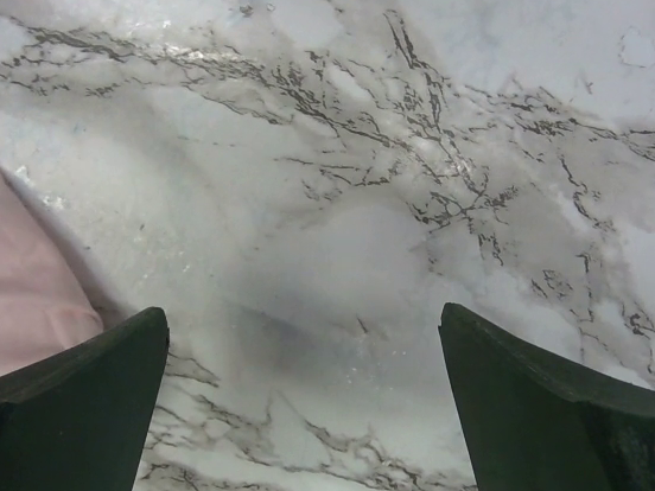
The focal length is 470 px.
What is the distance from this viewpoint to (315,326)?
184mm

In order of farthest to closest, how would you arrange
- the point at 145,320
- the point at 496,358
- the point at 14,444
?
the point at 145,320 > the point at 496,358 > the point at 14,444

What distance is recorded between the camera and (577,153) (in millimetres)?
168

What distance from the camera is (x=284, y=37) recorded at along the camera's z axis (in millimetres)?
163

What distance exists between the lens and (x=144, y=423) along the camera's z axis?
126 millimetres

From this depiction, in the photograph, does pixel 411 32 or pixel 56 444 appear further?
pixel 411 32

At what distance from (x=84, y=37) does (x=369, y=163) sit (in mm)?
111

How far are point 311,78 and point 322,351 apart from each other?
0.340 feet

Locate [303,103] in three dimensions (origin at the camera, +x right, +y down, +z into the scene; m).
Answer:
(-0.009, -0.050, 0.167)

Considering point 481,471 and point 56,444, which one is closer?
point 56,444

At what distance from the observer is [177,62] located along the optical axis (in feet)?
0.541

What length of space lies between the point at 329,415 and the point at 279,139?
11.3cm

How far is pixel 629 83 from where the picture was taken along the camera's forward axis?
0.535 feet

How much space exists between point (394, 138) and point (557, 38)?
6.4 cm

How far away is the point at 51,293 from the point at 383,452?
15.2 centimetres

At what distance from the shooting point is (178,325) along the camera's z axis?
0.185m

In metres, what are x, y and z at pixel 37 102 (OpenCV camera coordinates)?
(-0.107, -0.052, 0.169)

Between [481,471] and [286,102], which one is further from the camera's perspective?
[286,102]

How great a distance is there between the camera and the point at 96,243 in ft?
0.588

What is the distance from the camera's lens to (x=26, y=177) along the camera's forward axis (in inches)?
6.87

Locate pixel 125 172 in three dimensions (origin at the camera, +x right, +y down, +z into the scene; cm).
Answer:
(-7.6, -2.7, 17.3)

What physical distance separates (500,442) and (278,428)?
11.6 cm

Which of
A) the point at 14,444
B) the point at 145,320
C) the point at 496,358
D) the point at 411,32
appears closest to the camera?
the point at 14,444
